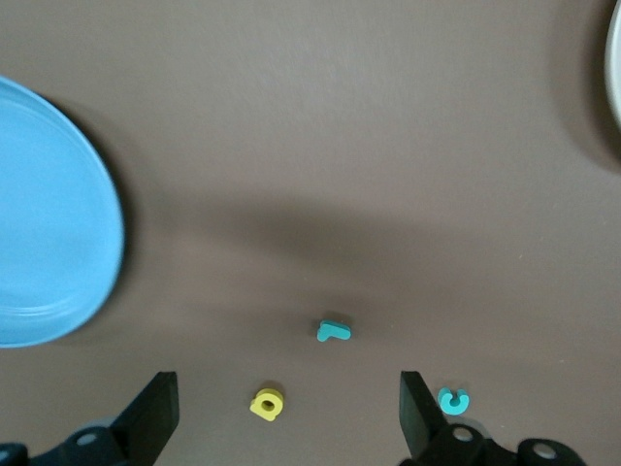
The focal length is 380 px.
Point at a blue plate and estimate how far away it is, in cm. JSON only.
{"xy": [61, 218], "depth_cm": 28.3}
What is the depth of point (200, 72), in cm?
26.2
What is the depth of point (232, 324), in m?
0.310
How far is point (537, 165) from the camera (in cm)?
27.8
